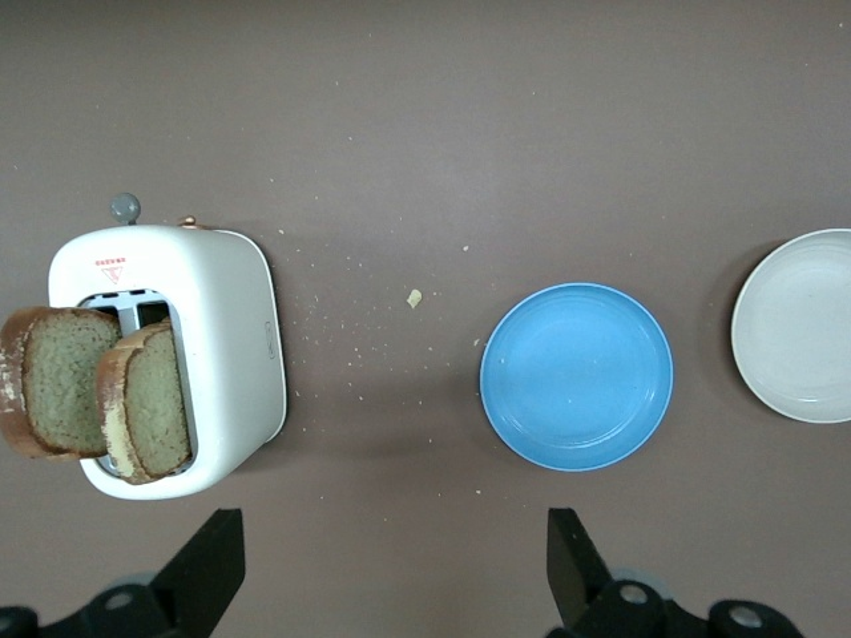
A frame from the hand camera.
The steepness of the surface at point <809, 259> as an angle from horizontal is 6°.
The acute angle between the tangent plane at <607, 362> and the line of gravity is 87°.
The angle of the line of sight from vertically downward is 6°.
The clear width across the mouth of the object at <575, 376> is 7 inches.
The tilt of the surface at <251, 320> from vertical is 0°.
